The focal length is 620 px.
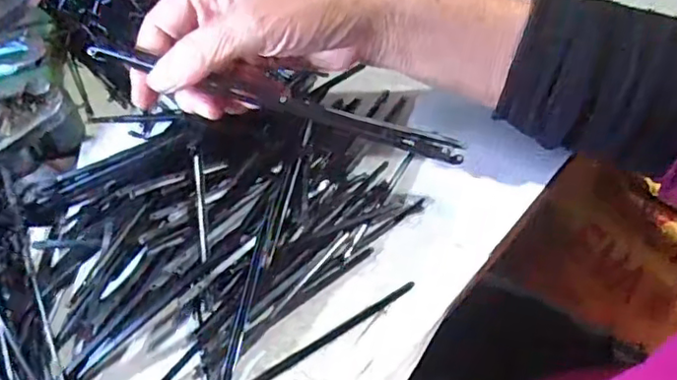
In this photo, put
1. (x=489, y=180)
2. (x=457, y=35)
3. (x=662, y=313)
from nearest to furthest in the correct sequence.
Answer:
(x=457, y=35)
(x=489, y=180)
(x=662, y=313)

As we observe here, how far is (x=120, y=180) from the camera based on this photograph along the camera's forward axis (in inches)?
12.65

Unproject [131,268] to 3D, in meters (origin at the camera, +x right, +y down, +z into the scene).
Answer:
(-0.099, 0.038, 0.298)

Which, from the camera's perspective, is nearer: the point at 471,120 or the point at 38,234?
the point at 38,234

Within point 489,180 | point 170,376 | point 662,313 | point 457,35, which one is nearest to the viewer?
point 170,376

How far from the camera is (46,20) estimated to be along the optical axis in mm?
376

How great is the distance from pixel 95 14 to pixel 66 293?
0.17 meters

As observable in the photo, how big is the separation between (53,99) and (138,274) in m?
0.11

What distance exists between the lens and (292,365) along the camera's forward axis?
0.946 ft

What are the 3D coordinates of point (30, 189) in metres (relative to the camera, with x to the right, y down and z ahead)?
(-0.160, 0.000, 0.326)

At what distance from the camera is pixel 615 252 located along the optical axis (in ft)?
1.98

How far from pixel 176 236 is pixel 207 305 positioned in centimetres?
3.6

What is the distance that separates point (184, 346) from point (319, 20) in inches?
6.44

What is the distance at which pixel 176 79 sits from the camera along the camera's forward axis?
29.2 cm

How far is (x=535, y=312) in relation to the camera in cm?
46.9

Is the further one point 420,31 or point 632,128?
point 632,128

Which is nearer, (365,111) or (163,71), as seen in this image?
(163,71)

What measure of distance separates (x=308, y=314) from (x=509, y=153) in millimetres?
151

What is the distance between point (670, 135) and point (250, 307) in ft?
0.80

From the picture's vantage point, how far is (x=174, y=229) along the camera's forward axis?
30.1cm

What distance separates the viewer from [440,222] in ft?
1.09

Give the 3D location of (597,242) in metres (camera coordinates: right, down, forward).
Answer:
(0.257, 0.052, 0.607)

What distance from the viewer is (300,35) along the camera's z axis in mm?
288
